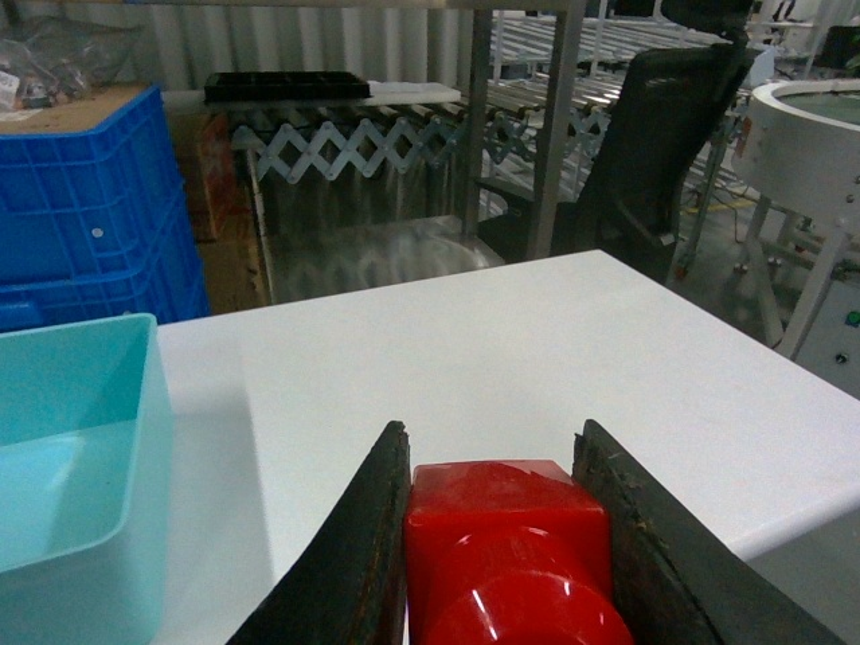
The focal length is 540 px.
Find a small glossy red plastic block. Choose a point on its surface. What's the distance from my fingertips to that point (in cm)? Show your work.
Where the fingertips would meet: at (484, 459), depth ≈ 10.1 cm
Small glossy red plastic block: at (508, 567), depth ≈ 7.0 cm
Forward = object depth − fingertip depth = 7.0 − 10.1 = -3.1 cm
Right of the fingertips ≈ 0.0 cm
Down from the fingertips ≈ 0.7 cm
Total distance = √(forward² + right² + down²) = √((-3.1)² + 0.0² + 0.7²) = 3.2 cm
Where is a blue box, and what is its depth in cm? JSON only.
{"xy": [85, 195], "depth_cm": 58.8}
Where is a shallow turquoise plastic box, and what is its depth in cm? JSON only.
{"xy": [85, 403], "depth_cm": 46.1}
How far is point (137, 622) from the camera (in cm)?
31.0
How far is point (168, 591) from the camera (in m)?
0.36
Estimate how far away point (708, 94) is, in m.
1.24
